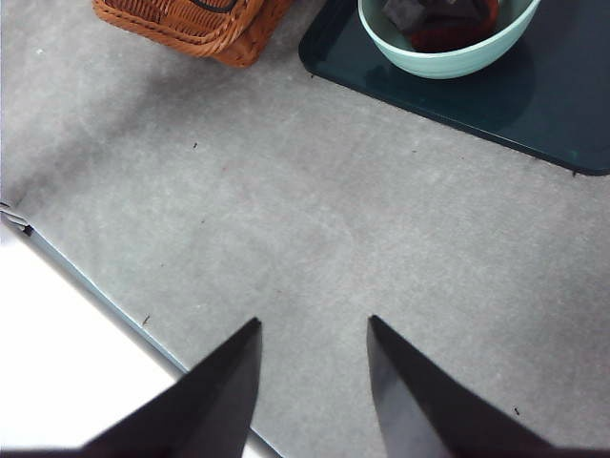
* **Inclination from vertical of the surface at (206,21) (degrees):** 90
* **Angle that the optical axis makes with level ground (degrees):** 62
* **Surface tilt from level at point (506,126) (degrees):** 13
